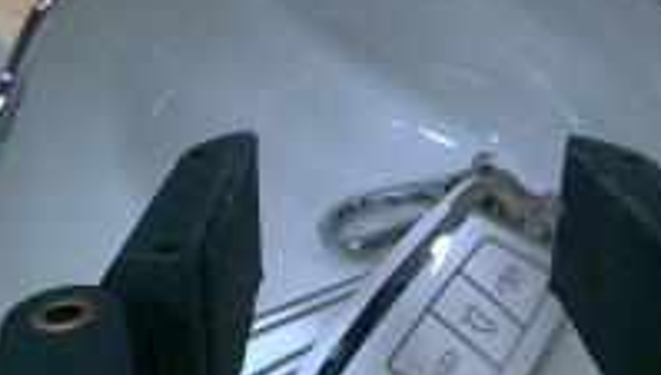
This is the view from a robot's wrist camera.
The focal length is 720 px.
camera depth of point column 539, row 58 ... 0.140 m
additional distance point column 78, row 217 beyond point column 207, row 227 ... 0.066 m
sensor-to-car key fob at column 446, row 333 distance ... 0.142 m
